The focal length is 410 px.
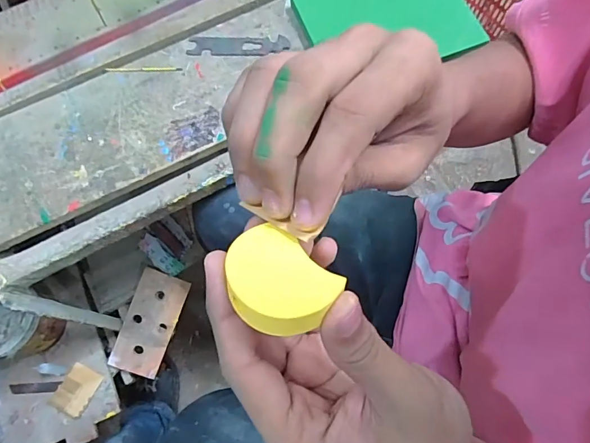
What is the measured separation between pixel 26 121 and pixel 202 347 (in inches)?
27.77

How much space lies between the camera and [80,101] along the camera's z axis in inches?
21.77

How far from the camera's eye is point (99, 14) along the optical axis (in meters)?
0.564

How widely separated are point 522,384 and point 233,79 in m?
0.468

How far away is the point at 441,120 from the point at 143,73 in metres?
0.488

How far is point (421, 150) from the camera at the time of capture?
18.3 cm

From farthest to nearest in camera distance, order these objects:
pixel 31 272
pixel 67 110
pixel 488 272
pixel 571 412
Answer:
pixel 67 110 → pixel 31 272 → pixel 488 272 → pixel 571 412

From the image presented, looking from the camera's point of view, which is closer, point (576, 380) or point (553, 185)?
point (576, 380)

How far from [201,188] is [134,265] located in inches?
13.81

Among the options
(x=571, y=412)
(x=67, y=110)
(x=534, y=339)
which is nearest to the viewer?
(x=571, y=412)

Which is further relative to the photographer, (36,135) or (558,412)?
(36,135)

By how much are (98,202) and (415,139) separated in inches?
17.24

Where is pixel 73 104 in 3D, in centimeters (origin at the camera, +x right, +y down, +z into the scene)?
(-29.5, -15.4, 55.1)

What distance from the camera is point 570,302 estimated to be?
234mm

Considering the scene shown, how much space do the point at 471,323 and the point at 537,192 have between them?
12.0 cm

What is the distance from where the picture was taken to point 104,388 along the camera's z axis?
0.742 metres

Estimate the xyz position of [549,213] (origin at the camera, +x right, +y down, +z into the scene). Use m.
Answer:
(0.164, -0.005, 0.265)

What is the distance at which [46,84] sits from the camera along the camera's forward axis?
55.6cm

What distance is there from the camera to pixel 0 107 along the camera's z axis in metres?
0.548

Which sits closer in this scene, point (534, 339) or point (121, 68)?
point (534, 339)

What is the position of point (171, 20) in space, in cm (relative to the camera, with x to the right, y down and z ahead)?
(-17.2, -28.0, 58.1)

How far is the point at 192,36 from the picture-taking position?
1.895 ft

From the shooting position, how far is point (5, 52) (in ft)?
1.845
